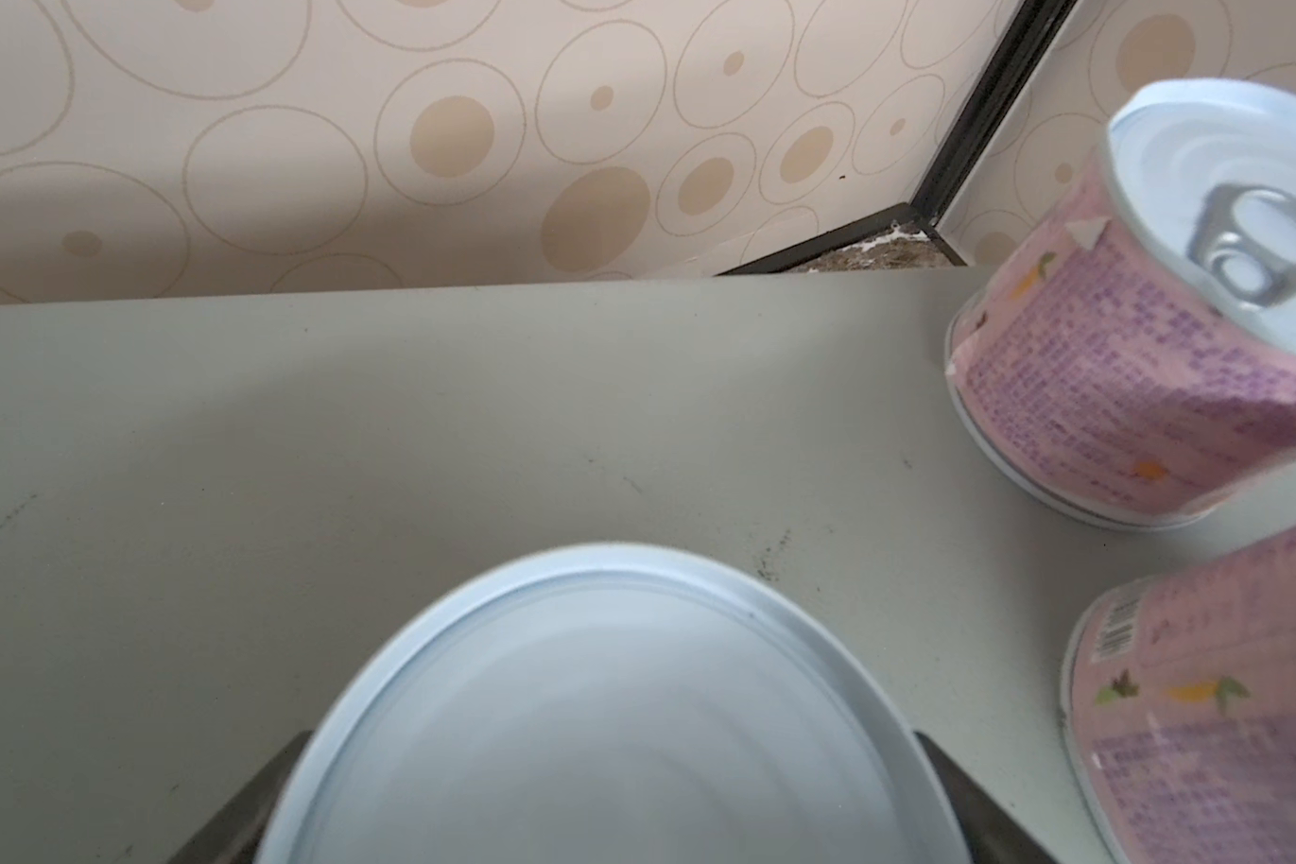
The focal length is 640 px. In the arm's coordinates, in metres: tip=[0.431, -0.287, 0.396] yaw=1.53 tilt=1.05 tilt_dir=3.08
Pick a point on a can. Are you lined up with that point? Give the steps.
Can: at (1264, 283)
Spot straight below the gripper: (597, 793)
Gap right in the picture ≈ 0.114 m
Gap up in the picture ≈ 0.068 m
Picture right, in the arm's axes = (cos(yaw), sin(yaw)) = (cos(1.53), sin(1.53)) = (0.041, 0.999)
Picture up, in the arm's axes = (-sin(yaw), cos(yaw)) = (-0.999, 0.041)
Move = gap right * picture right + gap up * picture up = 0.114 * (0.041, 0.999) + 0.068 * (-0.999, 0.041) = (-0.063, 0.117) m
New position = tip + move = (0.431, -0.287) + (-0.063, 0.117) = (0.368, -0.170) m
Length of the move = sqrt((-0.063)^2 + 0.117^2) = 0.133 m
Lined up (within 0.02 m)? 0.133 >= 0.02, so no
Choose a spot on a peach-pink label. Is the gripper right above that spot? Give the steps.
Peach-pink label: at (1119, 389)
Spot straight below the gripper: (597, 793)
Gap right in the picture ≈ 0.104 m
Gap up in the picture ≈ 0.063 m
Picture right, in the arm's axes = (cos(yaw), sin(yaw)) = (cos(1.53), sin(1.53)) = (0.041, 0.999)
Picture up, in the arm's axes = (-sin(yaw), cos(yaw)) = (-0.999, 0.041)
Move = gap right * picture right + gap up * picture up = 0.104 * (0.041, 0.999) + 0.063 * (-0.999, 0.041) = (-0.059, 0.106) m
New position = tip + move = (0.431, -0.287) + (-0.059, 0.106) = (0.372, -0.181) m
Length of the move = sqrt((-0.059)^2 + 0.106^2) = 0.121 m
Lined up (within 0.02 m)? 0.121 >= 0.02, so no
